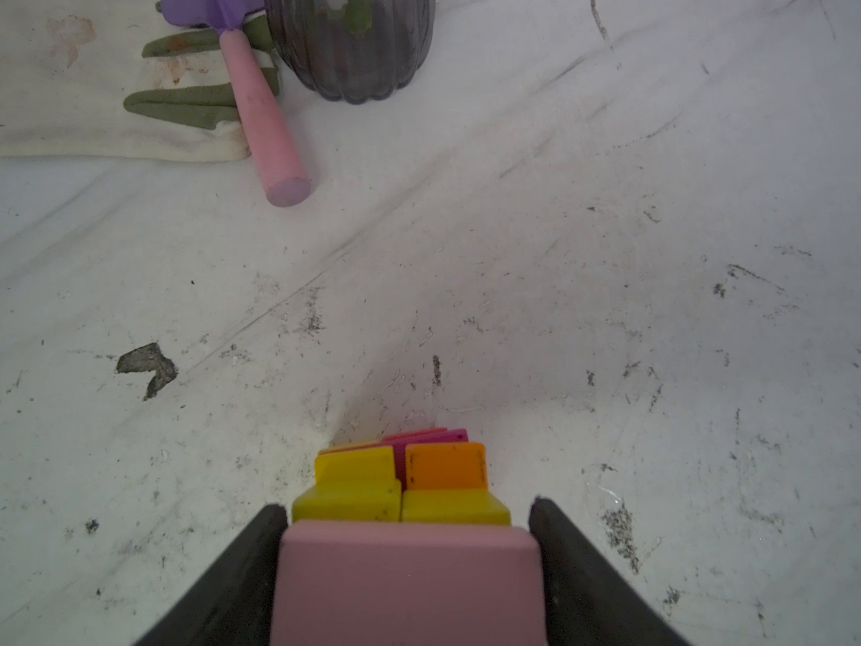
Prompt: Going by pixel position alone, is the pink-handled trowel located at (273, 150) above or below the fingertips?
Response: above

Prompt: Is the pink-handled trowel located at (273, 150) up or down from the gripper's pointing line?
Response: up

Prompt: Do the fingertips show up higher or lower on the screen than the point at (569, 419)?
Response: lower

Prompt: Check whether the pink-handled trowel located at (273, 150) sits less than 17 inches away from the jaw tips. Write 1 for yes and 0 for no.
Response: 1

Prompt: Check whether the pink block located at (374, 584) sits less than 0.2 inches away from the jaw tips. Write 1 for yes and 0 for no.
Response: 0

